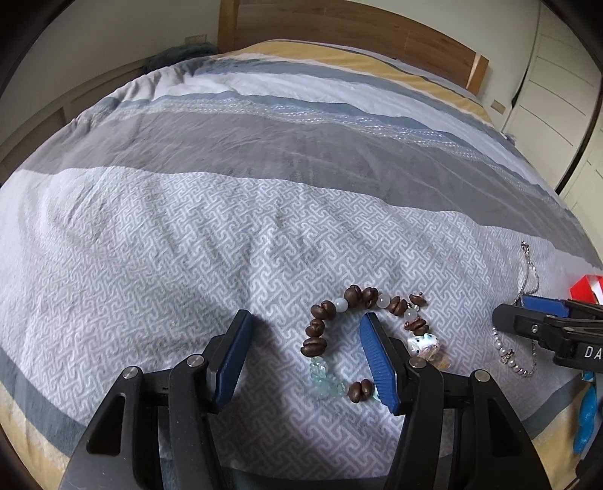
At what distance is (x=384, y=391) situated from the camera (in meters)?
0.069

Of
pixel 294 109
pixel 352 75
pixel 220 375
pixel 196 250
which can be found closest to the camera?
pixel 220 375

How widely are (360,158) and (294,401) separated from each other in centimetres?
20.8

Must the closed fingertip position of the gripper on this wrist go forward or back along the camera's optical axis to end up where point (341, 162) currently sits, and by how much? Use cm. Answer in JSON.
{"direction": "forward", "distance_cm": 6.6}

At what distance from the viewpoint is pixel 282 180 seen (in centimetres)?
16.2

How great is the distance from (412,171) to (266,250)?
6.97 inches

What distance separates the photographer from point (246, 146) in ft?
0.623

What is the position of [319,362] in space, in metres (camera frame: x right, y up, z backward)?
(0.005, -0.044, -0.090)

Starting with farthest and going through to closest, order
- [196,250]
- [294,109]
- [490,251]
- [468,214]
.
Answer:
[294,109] → [468,214] → [490,251] → [196,250]

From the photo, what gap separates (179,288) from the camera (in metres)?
0.098

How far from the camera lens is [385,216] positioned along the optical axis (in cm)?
15.6

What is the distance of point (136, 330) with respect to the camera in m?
0.080

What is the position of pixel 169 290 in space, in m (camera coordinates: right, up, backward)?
(-0.066, -0.016, -0.096)

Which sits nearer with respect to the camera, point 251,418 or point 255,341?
point 251,418

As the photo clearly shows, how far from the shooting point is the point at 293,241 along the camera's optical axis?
0.129m

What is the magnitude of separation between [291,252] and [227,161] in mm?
105

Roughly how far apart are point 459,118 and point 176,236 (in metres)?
0.888

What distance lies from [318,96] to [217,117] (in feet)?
0.673

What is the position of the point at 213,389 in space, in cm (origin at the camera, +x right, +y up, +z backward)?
(-3.0, -4.2, -6.0)

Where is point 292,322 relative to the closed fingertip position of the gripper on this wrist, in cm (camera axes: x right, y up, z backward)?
(-0.6, 0.6, 3.1)

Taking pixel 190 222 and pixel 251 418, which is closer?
pixel 251 418

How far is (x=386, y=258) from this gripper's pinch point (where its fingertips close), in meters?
0.058

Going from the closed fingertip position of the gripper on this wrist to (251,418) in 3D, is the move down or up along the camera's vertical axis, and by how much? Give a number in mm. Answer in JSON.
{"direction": "down", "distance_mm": 27}

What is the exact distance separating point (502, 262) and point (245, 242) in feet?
0.650

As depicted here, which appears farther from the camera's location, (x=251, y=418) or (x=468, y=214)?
(x=468, y=214)

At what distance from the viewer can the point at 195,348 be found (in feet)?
0.273

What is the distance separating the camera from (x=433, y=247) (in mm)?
143
